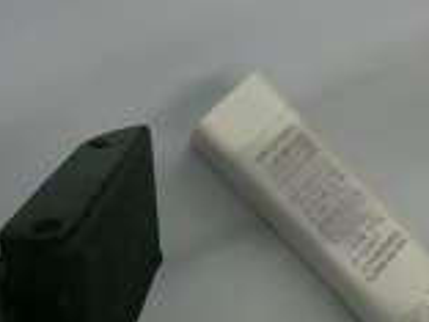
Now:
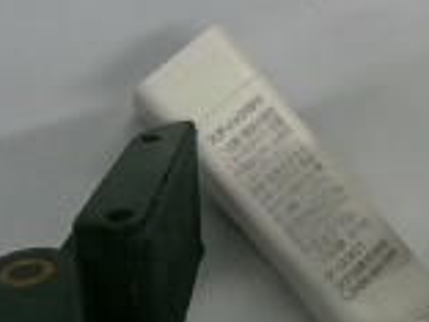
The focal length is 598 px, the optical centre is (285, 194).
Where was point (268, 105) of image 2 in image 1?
[299, 131]
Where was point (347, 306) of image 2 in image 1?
[370, 287]
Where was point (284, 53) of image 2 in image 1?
[304, 89]
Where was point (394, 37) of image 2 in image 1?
[392, 71]
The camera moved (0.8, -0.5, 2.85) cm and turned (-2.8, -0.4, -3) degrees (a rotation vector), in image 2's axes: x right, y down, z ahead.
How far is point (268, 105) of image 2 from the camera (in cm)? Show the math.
In image 1: (299, 131)
Lens distortion: small
Without the rotation = (299, 131) rotated by (2.8, 0.4, 3) degrees = (307, 102)
Parallax in x = 307 − 268 = 39 px
Pixels from centre = 307 − 285 = 22 px
Depth = (focal length × move right − pixels from centre × move ahead) / parallax = (598 × 0.8 − 22 × 2.85) / 39 = (478.4 − 62.7) / 39 = 415.7 / 39 = 10.7 cm
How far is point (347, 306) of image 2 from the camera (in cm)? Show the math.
In image 1: (370, 287)
Lens distortion: small
Without the rotation = (370, 287) rotated by (2.8, 0.4, 3) degrees = (369, 262)
Parallax in y = 262 − 306 = -44 px
Pixels from centre = 262 − 194 = 68 px
Depth = (focal length × move down − pixels from centre × move ahead) / parallax = (598 × (-0.5) − 68 × 2.85) / (-44) = (-299 − 193.8) / (-44) = -492.8 / (-44) = 11.2 cm
